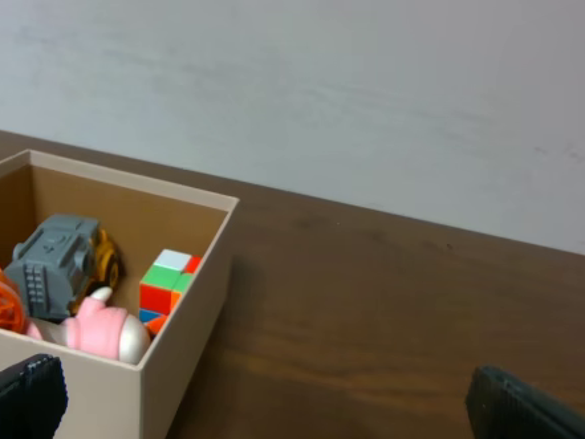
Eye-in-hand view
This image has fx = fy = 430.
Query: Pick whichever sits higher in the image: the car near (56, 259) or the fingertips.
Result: the car near (56, 259)
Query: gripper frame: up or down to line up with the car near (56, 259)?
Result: down
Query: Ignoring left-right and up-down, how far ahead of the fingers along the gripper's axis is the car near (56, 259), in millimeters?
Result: 178
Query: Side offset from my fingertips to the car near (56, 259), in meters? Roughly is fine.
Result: left: 0.14
